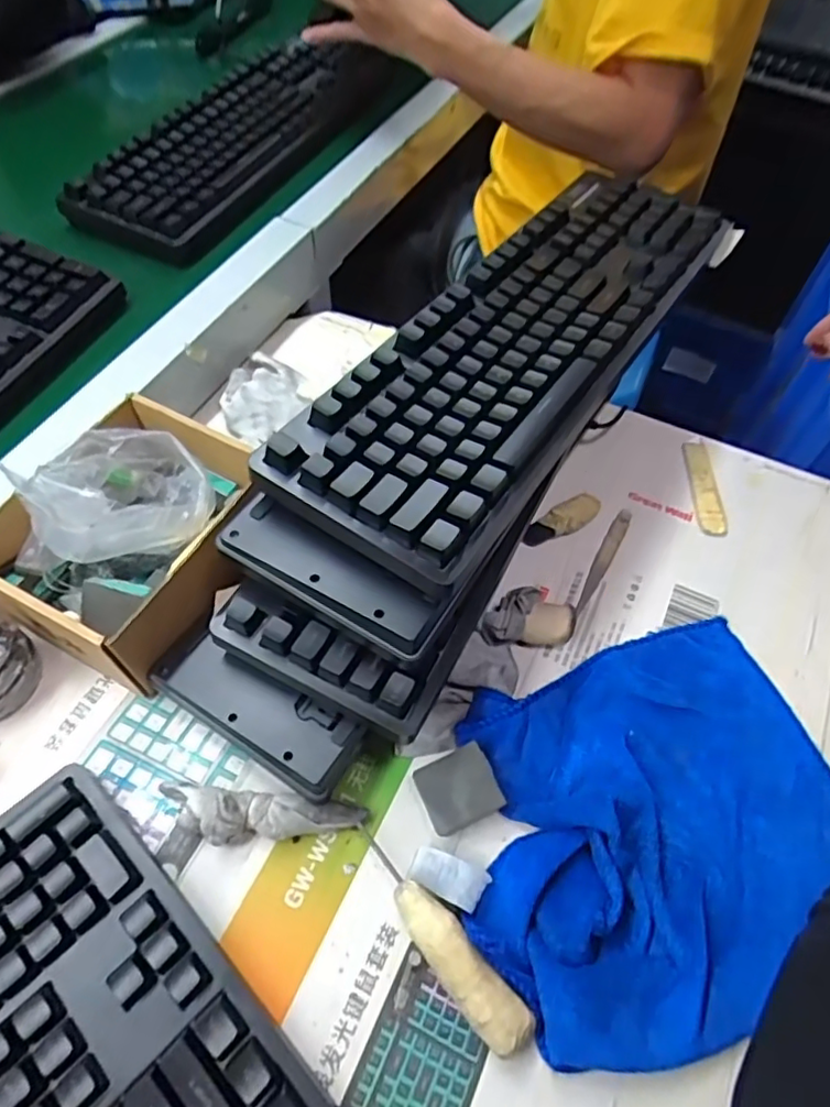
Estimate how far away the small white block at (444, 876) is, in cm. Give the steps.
Edge pixels: (413, 859), (483, 893)
Real size ≈ 4.4 cm
Size in the image = sqrt((483 - 413)^2 + (893 - 859)^2) = 78 px
Focal length ≈ 640 px
Distance = focal length * real size / size in the image = 640 * 4.4 / 78 = 36.1 cm
